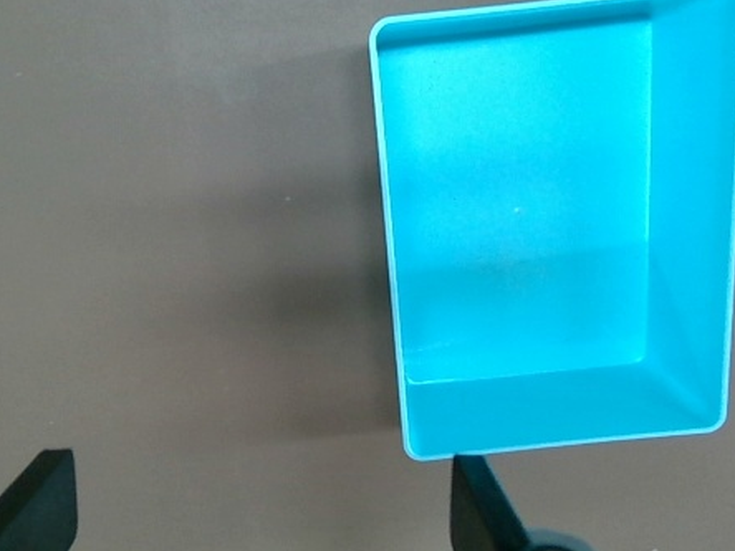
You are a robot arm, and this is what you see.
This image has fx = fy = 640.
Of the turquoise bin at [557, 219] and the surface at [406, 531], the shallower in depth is the turquoise bin at [557, 219].
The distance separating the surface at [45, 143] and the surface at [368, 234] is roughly 27.7 cm.
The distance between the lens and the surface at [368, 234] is 54.2 cm.
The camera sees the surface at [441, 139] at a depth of 52.1 cm.
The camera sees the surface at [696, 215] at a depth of 49.0 cm.
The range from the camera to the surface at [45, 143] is 49.8 cm.
